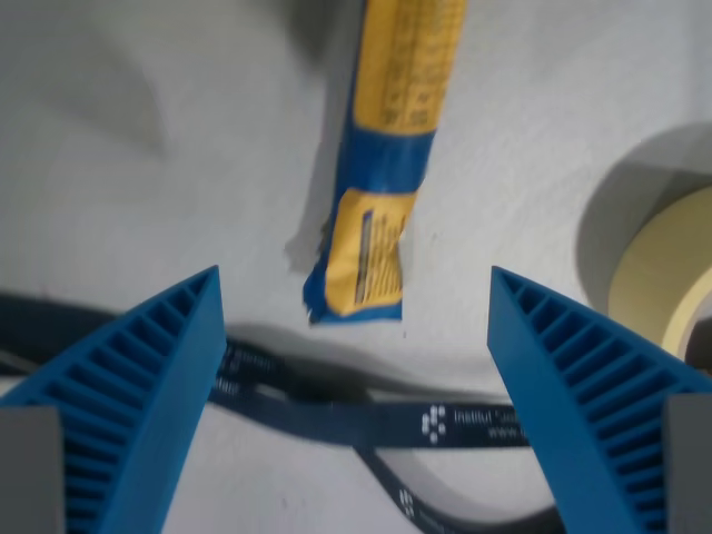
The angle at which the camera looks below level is 68°.
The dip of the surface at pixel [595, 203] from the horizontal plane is 0°.
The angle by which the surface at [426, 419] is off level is 31°.
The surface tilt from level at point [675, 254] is 90°.
